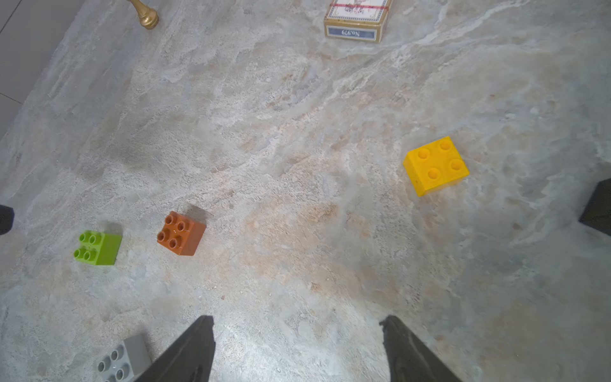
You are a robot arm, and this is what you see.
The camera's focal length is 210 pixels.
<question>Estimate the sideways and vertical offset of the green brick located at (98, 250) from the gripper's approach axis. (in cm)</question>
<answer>It's 21.6 cm to the left and 5.9 cm down.</answer>
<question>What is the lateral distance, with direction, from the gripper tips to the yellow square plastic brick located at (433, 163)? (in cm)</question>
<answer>My estimate is 10.4 cm to the right.</answer>
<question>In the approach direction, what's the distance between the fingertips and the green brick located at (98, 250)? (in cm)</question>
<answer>Close to 12.3 cm.</answer>
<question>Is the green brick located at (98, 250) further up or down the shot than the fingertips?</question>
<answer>In the shot, the green brick located at (98, 250) appears further up.</answer>
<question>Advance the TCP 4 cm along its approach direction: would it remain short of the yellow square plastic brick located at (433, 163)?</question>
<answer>Yes</answer>
